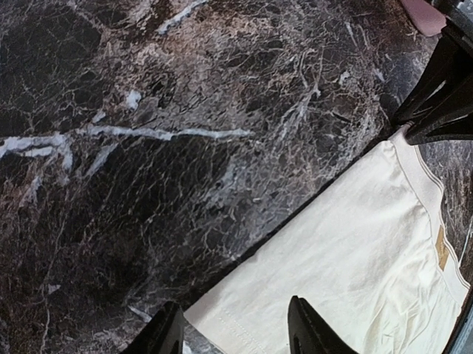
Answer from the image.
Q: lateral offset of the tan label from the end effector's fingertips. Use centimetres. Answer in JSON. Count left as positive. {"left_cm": -22.0}
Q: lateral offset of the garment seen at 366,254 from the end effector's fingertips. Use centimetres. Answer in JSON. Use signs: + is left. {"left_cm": -9.1}
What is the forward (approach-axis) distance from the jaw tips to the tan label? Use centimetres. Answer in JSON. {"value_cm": 8.5}
